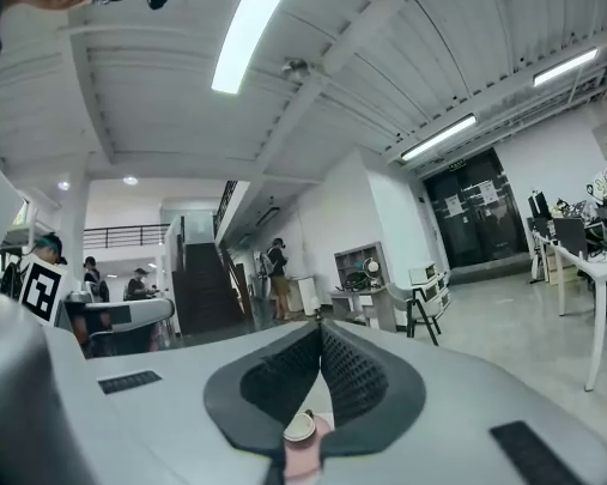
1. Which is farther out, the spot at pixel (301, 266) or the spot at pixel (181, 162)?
spot at pixel (301, 266)
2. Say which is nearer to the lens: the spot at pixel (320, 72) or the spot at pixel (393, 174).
spot at pixel (320, 72)
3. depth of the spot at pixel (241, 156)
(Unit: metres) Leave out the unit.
2.75
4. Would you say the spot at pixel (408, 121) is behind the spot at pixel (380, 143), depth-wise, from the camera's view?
No.
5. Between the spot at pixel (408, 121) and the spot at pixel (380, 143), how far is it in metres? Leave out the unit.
0.68
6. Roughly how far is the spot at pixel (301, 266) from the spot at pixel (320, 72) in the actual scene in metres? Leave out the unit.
4.07
